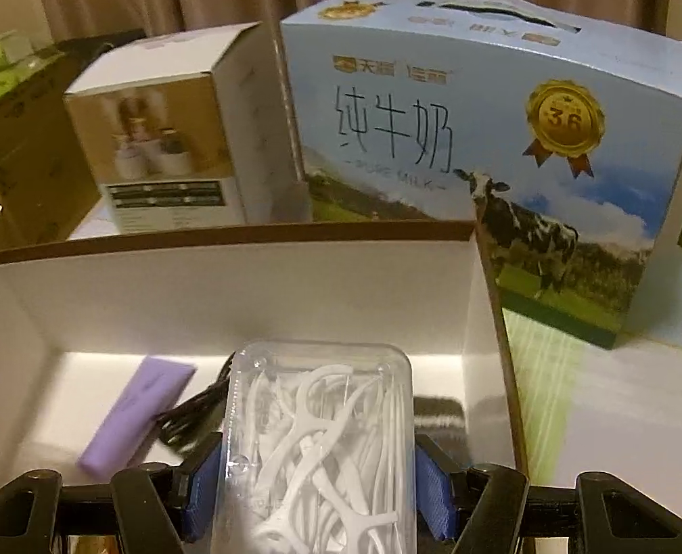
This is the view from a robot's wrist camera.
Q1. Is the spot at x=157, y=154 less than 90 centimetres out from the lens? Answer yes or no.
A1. yes

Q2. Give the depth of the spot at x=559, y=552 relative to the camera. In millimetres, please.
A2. I'd estimate 234 millimetres.

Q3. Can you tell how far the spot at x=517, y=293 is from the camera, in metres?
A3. It's about 0.361 metres away.

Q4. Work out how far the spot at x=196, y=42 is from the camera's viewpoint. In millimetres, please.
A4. It's roughly 364 millimetres from the lens.

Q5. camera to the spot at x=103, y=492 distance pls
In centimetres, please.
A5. That's 8.1 centimetres.

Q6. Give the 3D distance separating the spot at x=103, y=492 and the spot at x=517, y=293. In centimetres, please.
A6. About 33.2 centimetres apart.

